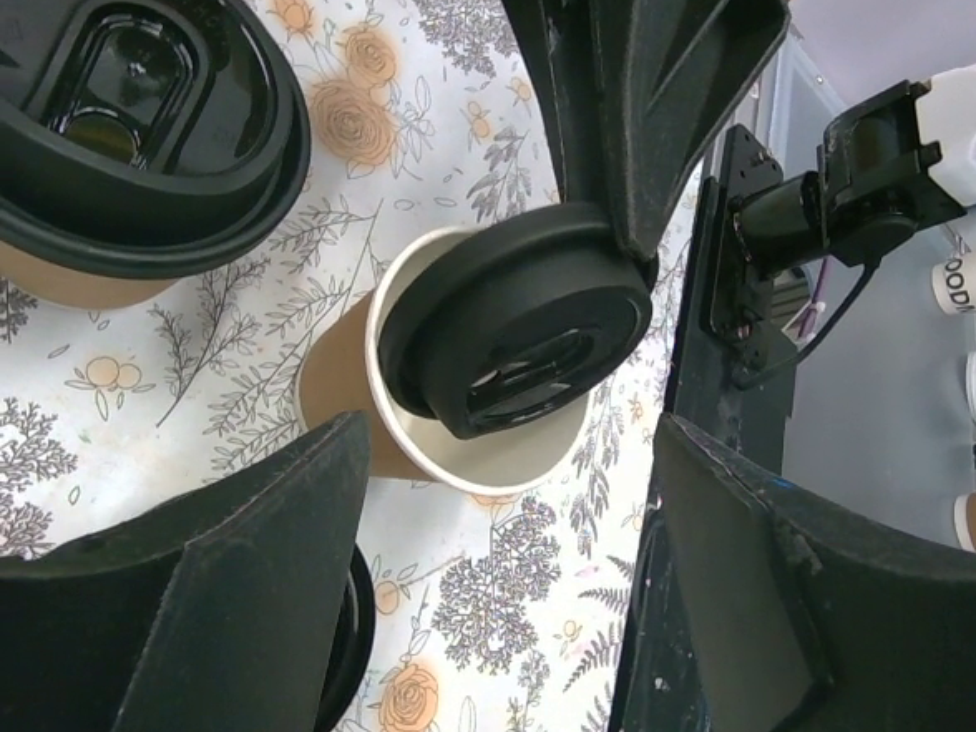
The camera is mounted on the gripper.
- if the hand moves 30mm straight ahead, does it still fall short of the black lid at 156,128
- Yes
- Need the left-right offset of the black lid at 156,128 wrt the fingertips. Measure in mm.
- I'd say 81mm left.
